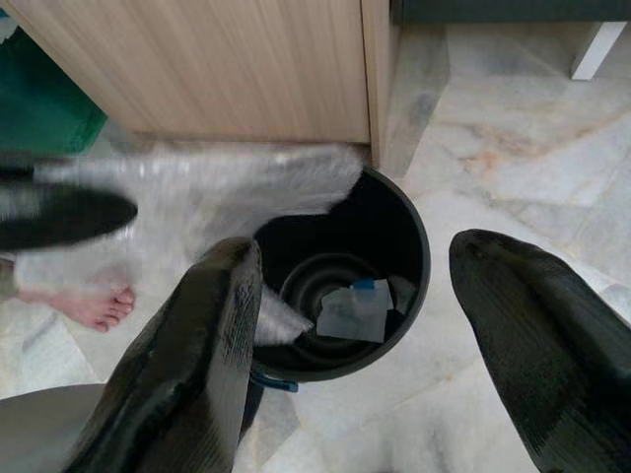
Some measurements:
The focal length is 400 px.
Give me the depth of point x=405, y=165. (in centimetres) Leave out the unit.
81.5

Say how far point x=551, y=424 is from point x=338, y=104. (in centimetres) Leave out the unit.
76.9

What depth would a depth sensor at the camera report for point x=379, y=36? (in centimetres) Leave out the unit.
61.4

Could you estimate how far point x=338, y=104 is from the camera? (in centimetres) Leave out the unit.
78.3

When you look at this picture and think about how far things are from the camera, which would you say is nearer, point x=506, y=158 or point x=84, y=232?
point x=84, y=232

How much further from the lens than point x=551, y=424 is point x=353, y=294? (in centimetres) Leave out the unit.
65.0

What's the distance between point x=84, y=232 and point x=379, y=36? (in centimetres) Leave out the unit.
57.0

